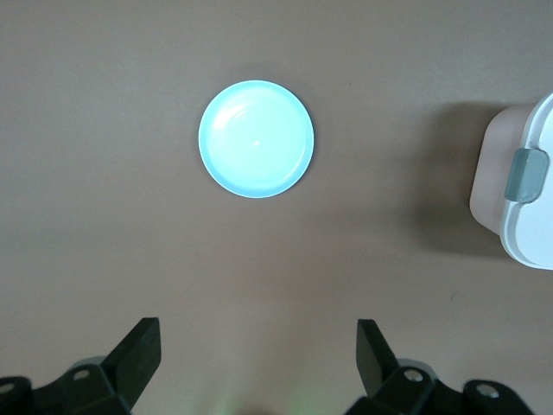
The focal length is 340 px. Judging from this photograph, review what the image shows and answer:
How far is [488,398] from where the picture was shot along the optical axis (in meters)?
0.09

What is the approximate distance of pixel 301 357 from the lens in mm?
653

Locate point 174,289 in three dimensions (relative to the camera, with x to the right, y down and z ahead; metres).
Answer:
(-0.194, 0.145, 0.623)

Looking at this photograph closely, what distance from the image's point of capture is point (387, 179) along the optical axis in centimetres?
56.5

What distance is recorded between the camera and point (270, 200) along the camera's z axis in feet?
1.90

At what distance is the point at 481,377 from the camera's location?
0.66 m

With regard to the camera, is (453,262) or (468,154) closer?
(468,154)

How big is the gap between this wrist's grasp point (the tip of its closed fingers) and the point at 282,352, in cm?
53.2

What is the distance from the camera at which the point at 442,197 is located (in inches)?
22.47

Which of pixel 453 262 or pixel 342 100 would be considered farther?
pixel 453 262

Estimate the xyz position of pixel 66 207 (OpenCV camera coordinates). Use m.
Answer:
(-0.376, -0.006, 0.589)

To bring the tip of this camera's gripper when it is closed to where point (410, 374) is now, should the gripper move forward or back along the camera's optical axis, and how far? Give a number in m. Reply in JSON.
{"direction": "back", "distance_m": 0.060}

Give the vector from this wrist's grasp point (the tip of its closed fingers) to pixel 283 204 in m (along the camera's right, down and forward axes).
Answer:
(0.018, -0.074, 0.415)

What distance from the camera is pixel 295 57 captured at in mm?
522

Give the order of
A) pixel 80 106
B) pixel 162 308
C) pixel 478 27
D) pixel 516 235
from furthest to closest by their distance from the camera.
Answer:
pixel 162 308 → pixel 80 106 → pixel 478 27 → pixel 516 235

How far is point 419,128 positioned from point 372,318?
0.35 meters

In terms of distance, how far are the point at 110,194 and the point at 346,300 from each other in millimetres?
464

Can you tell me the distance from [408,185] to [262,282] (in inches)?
12.15

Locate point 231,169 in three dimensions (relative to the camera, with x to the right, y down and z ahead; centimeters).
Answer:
(-8.0, -7.0, 56.0)

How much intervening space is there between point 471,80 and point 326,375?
1.933 ft

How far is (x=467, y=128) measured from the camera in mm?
542

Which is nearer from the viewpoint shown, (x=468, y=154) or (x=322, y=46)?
(x=322, y=46)

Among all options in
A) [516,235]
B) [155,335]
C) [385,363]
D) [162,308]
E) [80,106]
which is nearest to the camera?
[385,363]

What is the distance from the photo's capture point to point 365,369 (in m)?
0.13

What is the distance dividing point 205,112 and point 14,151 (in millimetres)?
342

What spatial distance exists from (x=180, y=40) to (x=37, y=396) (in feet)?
1.75

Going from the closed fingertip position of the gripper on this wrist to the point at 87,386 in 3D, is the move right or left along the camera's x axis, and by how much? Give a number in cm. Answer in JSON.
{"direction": "left", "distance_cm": 4.7}
